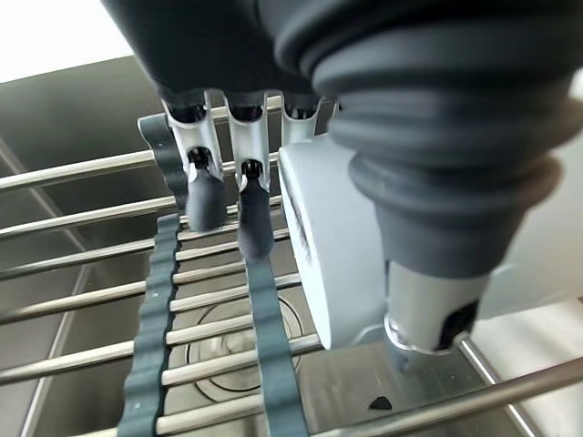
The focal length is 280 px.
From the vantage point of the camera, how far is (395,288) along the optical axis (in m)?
0.073

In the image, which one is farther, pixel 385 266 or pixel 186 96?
pixel 186 96

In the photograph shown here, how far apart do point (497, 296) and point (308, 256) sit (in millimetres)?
57

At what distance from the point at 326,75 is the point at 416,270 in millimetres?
46

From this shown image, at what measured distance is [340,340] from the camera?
94 millimetres

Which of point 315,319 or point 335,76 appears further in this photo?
point 315,319

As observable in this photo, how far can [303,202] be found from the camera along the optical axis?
8.8 centimetres

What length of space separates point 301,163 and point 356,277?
0.041 metres

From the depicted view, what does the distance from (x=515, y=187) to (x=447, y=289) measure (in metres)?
0.024

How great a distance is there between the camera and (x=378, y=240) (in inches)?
3.28

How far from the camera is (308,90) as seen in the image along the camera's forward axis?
9.5 cm

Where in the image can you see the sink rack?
(211, 330)

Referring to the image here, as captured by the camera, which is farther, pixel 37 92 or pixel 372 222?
pixel 37 92

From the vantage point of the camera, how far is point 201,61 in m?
0.079

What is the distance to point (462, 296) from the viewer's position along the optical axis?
62 mm

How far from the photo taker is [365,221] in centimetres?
8.5

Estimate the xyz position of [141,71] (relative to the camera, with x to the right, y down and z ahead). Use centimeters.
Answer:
(-14.3, -15.1, 26.3)

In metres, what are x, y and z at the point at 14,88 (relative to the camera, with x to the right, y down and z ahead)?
(-0.248, -0.128, 0.245)
